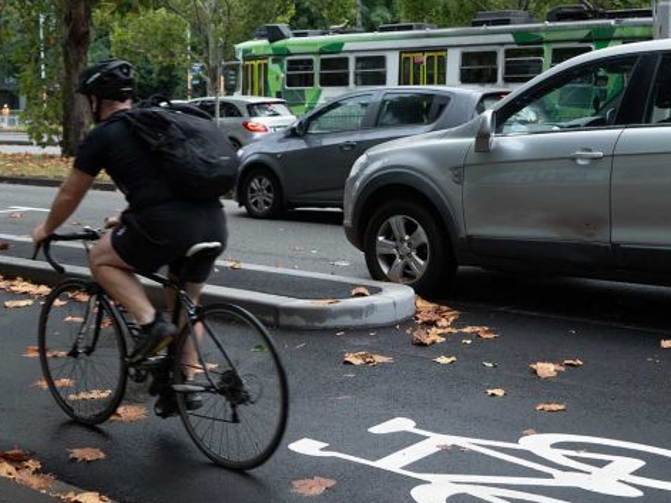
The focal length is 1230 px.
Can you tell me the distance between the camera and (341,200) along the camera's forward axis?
14.9 m

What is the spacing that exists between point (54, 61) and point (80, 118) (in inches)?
75.7

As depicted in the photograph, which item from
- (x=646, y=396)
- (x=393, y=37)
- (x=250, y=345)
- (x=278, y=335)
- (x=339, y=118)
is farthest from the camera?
(x=393, y=37)

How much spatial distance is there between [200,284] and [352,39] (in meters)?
23.1

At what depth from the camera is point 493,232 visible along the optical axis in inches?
337

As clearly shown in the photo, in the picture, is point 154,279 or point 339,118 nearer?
point 154,279

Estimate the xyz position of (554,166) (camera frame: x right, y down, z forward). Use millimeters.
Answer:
(1461, -569, 8152)

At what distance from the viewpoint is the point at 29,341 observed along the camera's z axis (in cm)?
803

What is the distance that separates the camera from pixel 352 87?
28.2 meters

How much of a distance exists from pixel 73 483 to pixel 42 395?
1515mm

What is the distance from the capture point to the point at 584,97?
8.28m

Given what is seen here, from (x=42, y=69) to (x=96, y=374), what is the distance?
932 inches

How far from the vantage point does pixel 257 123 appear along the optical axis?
2487 cm

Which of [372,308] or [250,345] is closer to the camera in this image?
[250,345]

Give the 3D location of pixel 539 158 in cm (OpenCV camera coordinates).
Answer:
(137, -62, 825)

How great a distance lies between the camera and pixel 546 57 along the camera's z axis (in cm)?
2427

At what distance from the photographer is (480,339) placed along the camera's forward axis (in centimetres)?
782

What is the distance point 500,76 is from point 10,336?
18194mm

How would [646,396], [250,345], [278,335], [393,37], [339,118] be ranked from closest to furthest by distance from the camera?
[250,345] < [646,396] < [278,335] < [339,118] < [393,37]

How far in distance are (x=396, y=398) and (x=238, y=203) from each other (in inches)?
405

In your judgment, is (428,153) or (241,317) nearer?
(241,317)

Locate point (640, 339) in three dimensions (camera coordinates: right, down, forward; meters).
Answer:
(1.92, 0.56, 7.71)

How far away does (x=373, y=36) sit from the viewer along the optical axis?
2742 cm
